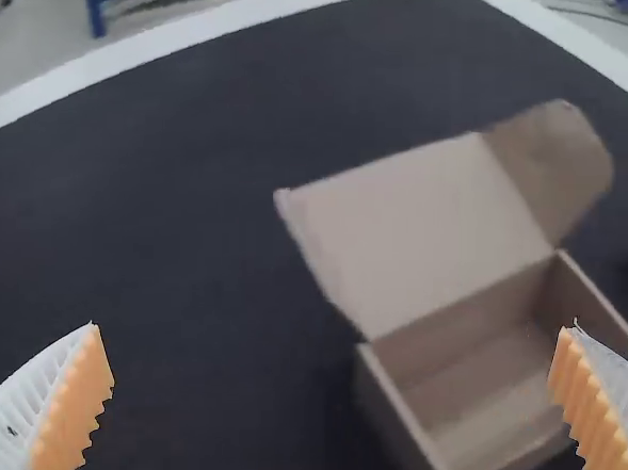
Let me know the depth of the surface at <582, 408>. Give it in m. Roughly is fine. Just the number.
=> 0.11
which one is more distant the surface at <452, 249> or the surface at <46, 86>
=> surface at <46, 86>
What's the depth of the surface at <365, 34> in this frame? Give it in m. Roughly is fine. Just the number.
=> 0.87
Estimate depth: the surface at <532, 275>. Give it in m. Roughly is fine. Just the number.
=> 0.43
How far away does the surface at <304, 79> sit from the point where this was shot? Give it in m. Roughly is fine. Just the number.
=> 0.79
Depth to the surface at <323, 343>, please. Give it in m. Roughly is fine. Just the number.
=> 0.49
